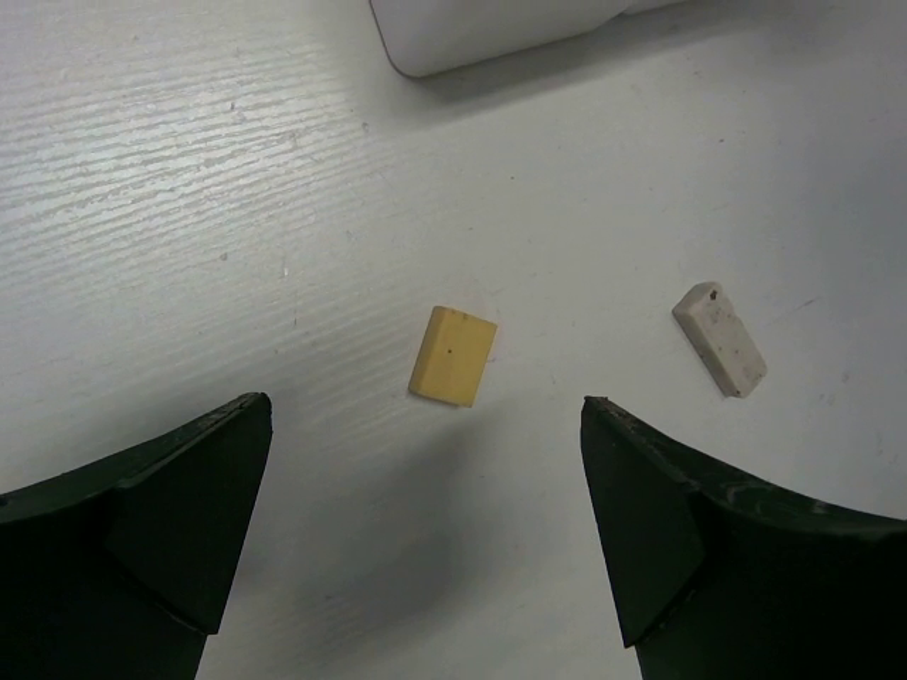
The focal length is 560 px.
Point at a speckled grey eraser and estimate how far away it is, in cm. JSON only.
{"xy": [719, 337], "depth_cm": 24.3}
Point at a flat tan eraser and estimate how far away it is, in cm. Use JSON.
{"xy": [452, 356], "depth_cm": 19.7}
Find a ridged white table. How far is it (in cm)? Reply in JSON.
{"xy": [213, 170], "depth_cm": 17.4}
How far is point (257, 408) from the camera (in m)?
0.140
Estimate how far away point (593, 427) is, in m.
0.138
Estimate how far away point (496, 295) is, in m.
0.214
